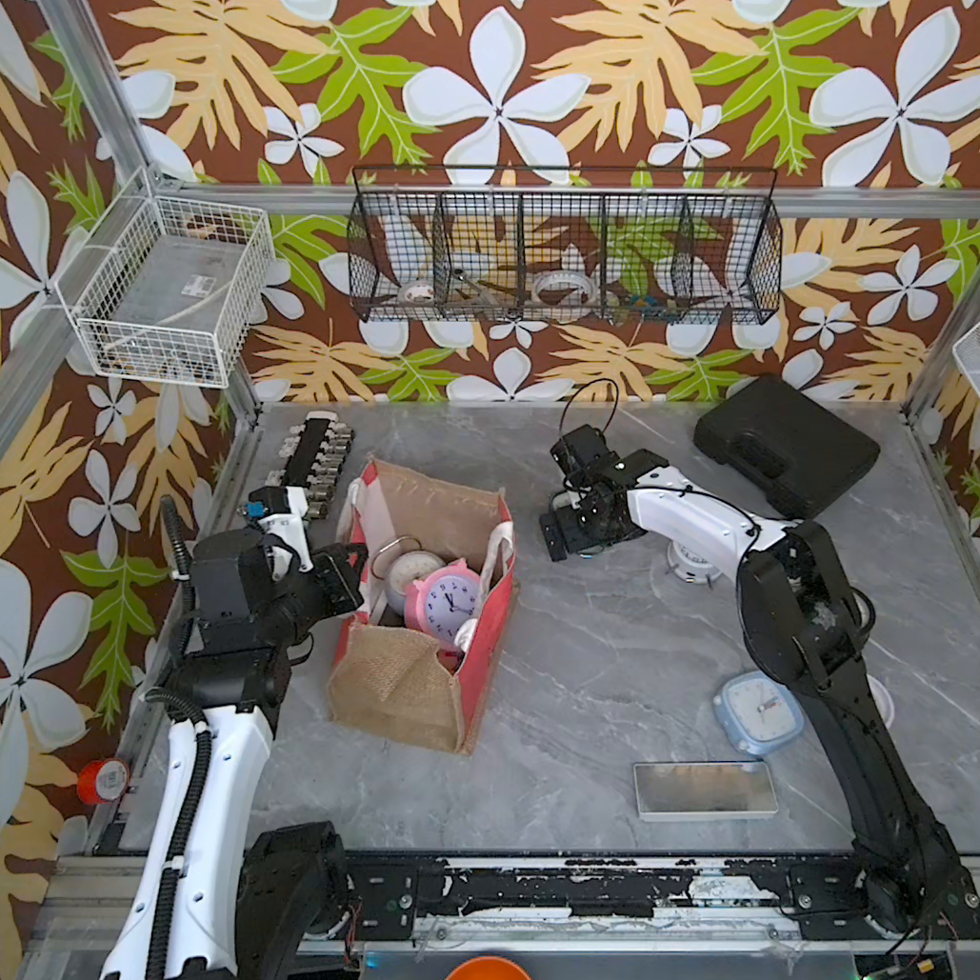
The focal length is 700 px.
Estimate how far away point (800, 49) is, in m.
0.81
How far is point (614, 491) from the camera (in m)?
0.77
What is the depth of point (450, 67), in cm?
82.8
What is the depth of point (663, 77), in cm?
83.8
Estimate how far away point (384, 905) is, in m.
0.75
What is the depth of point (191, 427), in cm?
108.2
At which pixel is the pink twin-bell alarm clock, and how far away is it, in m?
(435, 604), 0.846 m
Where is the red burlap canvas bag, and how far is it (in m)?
(387, 677), 0.760 m
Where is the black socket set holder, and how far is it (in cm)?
(311, 458), 113.5 cm
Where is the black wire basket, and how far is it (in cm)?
(442, 246), 98.0 cm
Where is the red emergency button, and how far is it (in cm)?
(93, 784), 82.0 cm
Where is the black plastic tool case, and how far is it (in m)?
(818, 446), 1.117 m
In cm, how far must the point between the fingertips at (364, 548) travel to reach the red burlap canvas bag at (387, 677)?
14.6
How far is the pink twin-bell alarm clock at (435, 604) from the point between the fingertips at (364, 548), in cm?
11.6
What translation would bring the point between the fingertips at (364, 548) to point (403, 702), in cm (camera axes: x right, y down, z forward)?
5.6, 15.7, -5.8
